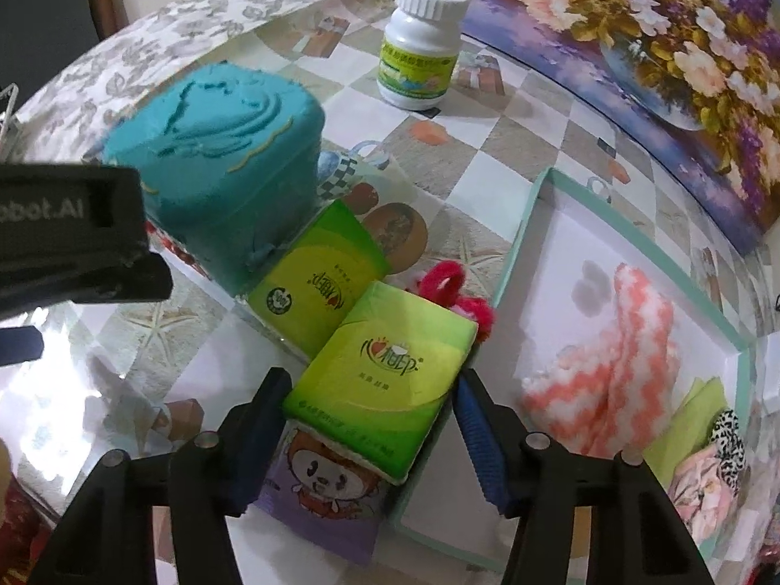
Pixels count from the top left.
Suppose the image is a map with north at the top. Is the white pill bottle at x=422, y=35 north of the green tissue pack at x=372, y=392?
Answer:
yes
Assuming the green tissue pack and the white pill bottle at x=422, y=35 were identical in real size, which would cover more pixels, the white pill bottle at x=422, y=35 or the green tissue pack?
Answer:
the green tissue pack
